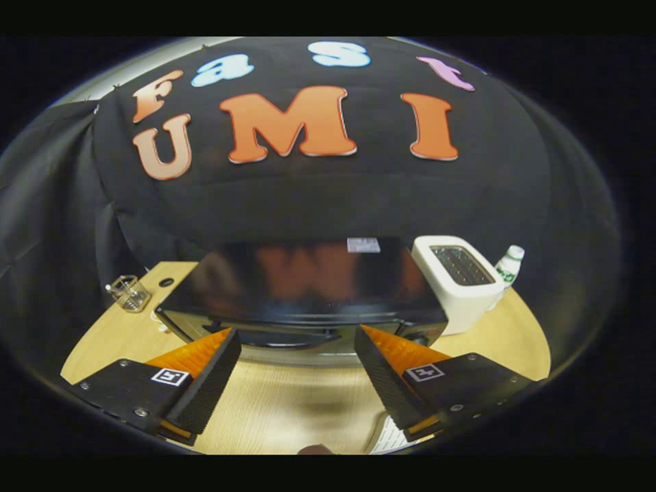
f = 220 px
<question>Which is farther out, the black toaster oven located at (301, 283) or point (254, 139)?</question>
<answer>point (254, 139)</answer>
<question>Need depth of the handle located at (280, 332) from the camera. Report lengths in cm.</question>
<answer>23 centimetres</answer>
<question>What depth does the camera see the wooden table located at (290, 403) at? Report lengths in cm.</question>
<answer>26 centimetres</answer>
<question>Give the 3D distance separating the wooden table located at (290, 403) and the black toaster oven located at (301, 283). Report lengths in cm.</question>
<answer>23 centimetres</answer>
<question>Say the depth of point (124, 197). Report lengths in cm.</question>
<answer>61 centimetres</answer>
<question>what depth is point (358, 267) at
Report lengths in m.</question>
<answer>0.32 metres</answer>
